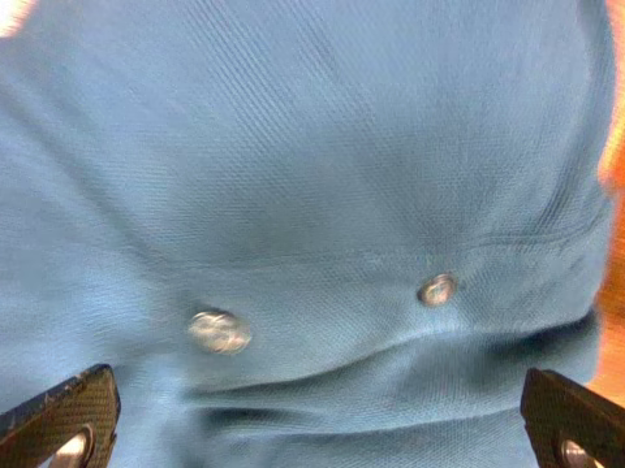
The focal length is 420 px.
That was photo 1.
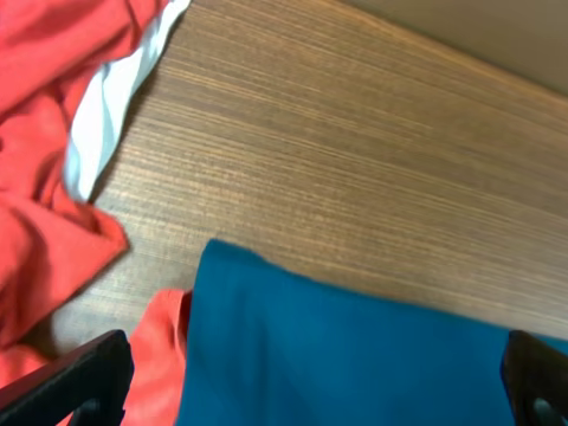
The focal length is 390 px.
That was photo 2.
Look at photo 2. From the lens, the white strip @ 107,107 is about 220 millimeters away.
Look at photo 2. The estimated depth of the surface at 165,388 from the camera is 190 millimeters.
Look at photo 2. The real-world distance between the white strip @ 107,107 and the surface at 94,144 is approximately 23 millimeters.
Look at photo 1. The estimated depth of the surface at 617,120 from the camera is 176 millimeters.
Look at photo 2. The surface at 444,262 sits 240 millimeters from the camera.
